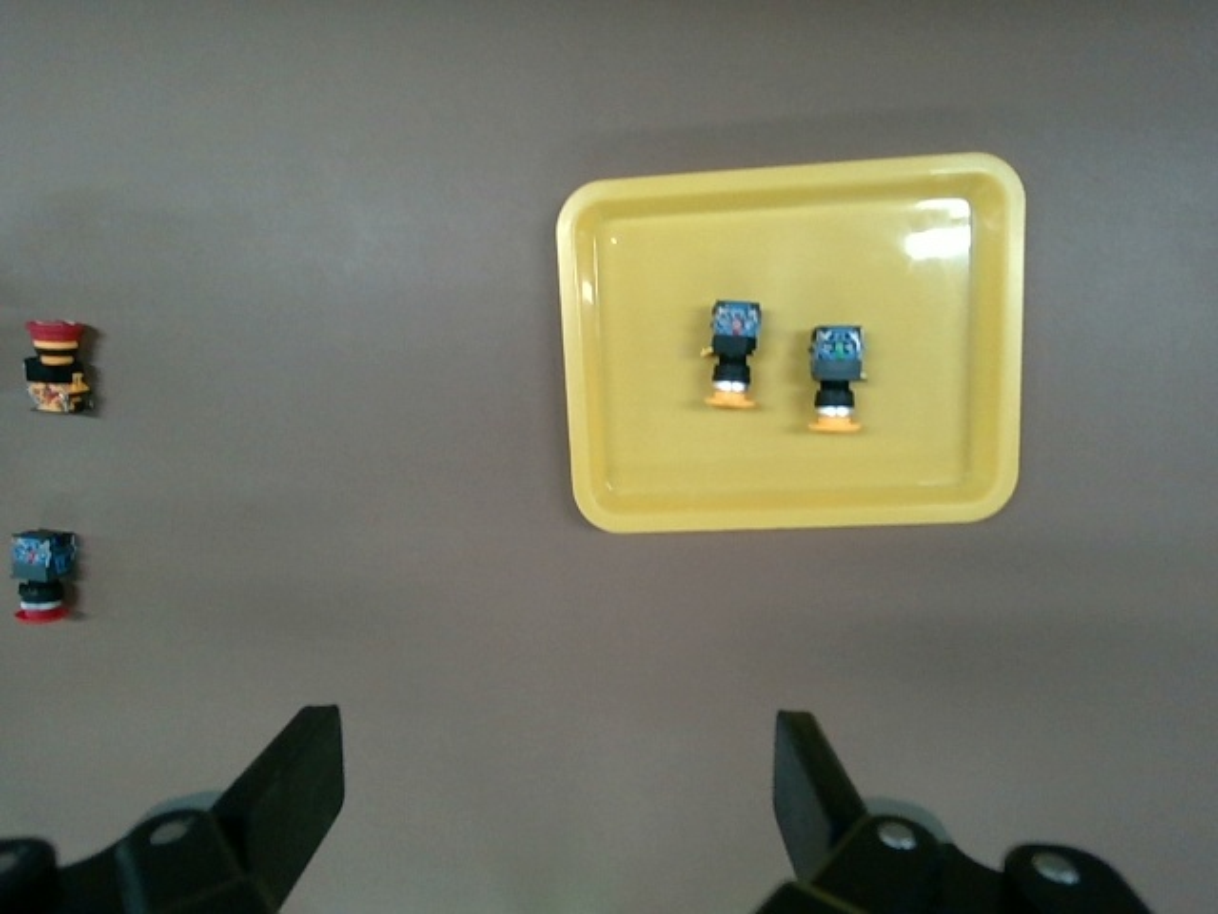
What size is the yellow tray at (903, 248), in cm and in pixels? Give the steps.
Actual size ≈ 33.2 cm
Edge pixels: (565, 351), (1021, 336)
Apparent size = √((1021 − 565)² + (351 − 336)²) = 456 px
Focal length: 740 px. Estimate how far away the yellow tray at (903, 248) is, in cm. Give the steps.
Distance = focal length × actual size ÷ apparent size = 740 × 33.2 ÷ 456 = 53.9 cm
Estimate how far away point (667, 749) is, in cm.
62.8
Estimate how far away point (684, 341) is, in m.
0.577
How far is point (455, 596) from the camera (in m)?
0.627
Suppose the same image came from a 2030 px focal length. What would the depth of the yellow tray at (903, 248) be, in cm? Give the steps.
Distance = focal length × actual size ÷ apparent size = 2030 × 33.2 ÷ 456 = 147.8 cm
